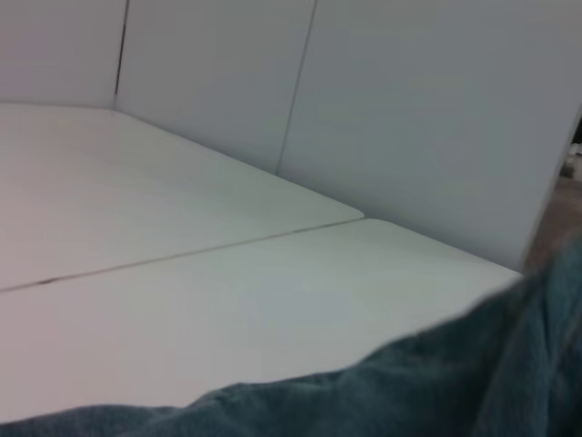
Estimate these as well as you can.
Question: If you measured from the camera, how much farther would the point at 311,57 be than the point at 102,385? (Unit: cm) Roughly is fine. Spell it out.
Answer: Fifty-two centimetres

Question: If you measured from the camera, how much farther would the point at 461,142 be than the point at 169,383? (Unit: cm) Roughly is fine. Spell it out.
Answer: Forty centimetres

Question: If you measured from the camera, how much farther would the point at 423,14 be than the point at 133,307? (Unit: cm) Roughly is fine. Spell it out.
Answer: Thirty-three centimetres

